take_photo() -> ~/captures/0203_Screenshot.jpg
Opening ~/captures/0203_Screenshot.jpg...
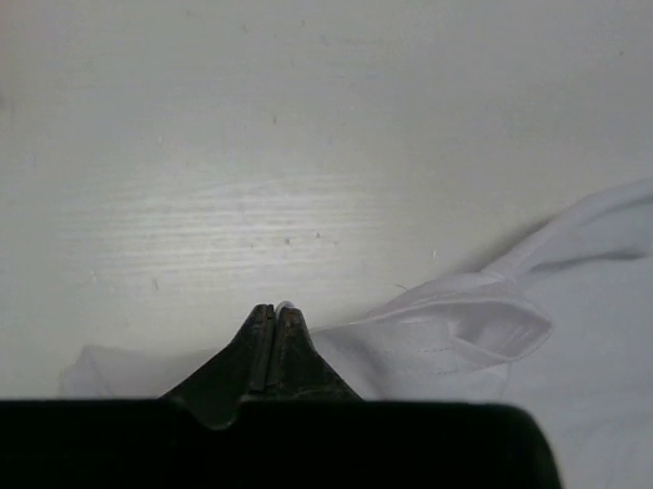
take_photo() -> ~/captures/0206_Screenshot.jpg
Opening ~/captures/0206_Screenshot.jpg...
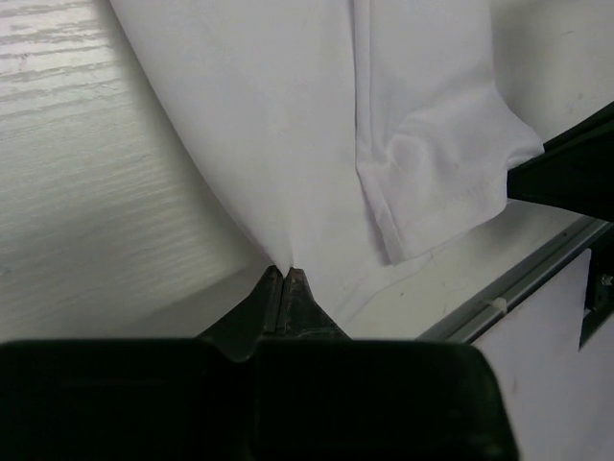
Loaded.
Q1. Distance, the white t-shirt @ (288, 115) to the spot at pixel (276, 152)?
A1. 17 millimeters.

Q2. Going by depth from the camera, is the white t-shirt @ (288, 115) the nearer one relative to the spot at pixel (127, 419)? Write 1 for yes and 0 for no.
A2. 0

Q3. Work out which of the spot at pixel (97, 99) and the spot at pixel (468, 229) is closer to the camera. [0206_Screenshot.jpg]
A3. The spot at pixel (97, 99).

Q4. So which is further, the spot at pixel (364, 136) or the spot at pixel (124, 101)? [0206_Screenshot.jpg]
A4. The spot at pixel (364, 136).

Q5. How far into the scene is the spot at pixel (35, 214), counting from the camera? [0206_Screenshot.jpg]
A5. 126 millimeters.

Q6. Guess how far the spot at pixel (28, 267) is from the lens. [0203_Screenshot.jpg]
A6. 253 millimeters.

